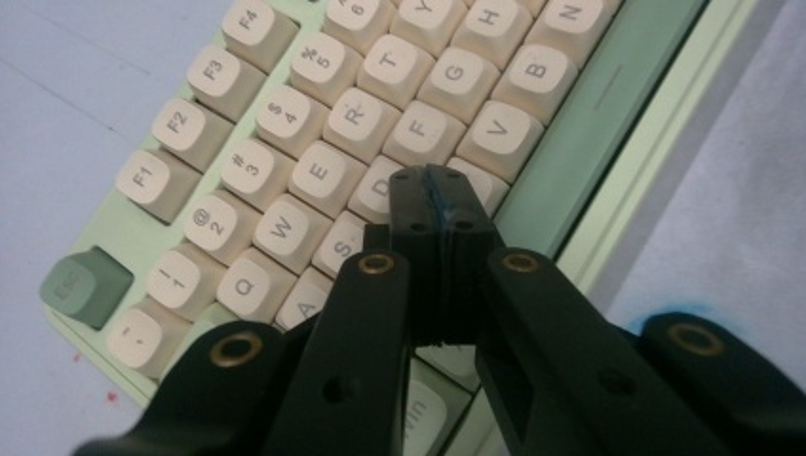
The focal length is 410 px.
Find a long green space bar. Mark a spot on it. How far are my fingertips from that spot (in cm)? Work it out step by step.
Where the fingertips would meet: at (421, 210), depth ~ 10.8 cm
Long green space bar: at (588, 122), depth ~ 13.2 cm
Ahead = object depth - fingertip depth = 13.2 - 10.8 = 2.4 cm
Right of the fingertips ~ 5.5 cm
Down from the fingertips ~ -2.9 cm
Straight-line distance = sqrt(ahead**2 + right**2 + down**2) = sqrt(2.4**2 + 5.5**2 + (-2.9)**2) = 6.7 cm
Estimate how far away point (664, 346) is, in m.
0.063
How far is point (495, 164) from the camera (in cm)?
13.4
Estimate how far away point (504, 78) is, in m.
0.141
